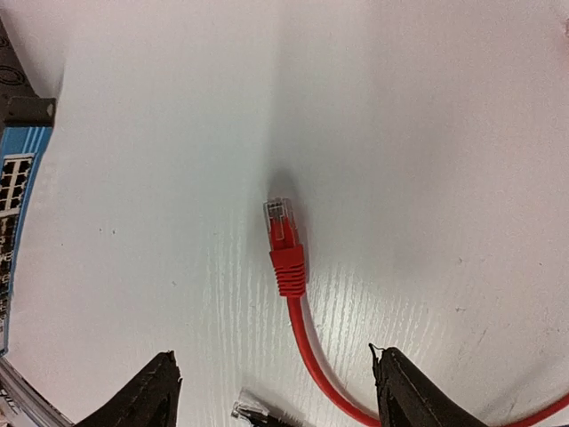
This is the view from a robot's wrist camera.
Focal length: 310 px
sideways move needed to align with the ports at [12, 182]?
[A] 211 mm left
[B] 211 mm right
[A]
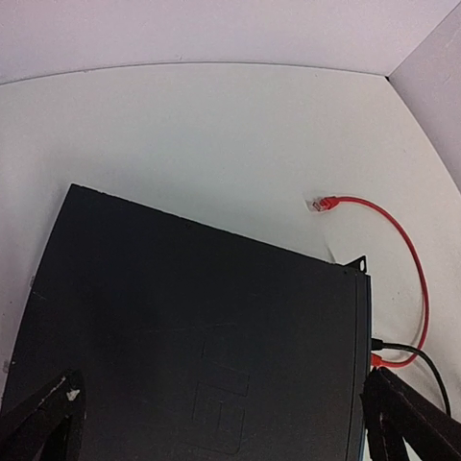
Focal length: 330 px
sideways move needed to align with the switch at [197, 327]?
20 mm left
